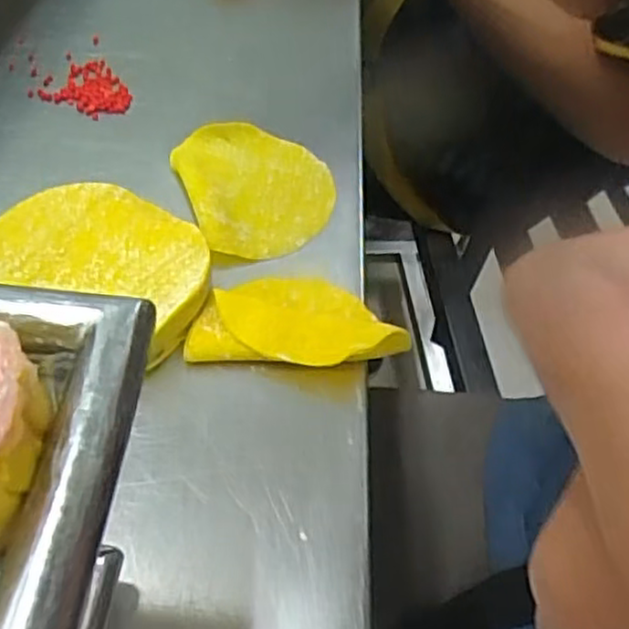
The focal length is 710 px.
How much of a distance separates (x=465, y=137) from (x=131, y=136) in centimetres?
39.3

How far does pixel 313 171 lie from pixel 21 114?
0.451 feet

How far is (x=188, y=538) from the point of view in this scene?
10.60 inches

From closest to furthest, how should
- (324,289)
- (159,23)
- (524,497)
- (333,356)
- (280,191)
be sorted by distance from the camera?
1. (333,356)
2. (324,289)
3. (280,191)
4. (524,497)
5. (159,23)

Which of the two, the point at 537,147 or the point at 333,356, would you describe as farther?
the point at 537,147

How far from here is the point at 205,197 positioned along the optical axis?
278 millimetres

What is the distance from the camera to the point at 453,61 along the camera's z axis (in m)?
0.587

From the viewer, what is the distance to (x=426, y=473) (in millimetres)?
488

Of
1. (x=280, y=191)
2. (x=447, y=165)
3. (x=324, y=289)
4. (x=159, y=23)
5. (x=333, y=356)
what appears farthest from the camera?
(x=447, y=165)

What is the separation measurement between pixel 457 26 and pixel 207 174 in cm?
36.6

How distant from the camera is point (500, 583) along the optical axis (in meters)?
0.418

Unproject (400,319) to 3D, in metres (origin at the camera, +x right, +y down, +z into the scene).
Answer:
(0.175, 0.008, 1.479)

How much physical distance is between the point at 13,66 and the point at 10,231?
144mm

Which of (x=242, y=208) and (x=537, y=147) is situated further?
(x=537, y=147)

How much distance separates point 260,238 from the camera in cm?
27.2

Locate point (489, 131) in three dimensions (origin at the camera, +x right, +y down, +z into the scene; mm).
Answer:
(155, -164, 630)

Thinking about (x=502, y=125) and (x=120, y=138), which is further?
(x=502, y=125)

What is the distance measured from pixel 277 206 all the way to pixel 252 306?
58 millimetres

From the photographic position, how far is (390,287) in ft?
4.802

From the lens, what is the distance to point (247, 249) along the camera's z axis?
267 mm

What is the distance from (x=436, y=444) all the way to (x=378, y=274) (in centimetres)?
96.2

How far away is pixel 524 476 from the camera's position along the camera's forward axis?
438 mm

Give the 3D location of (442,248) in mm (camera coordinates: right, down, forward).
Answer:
(132, -70, 743)
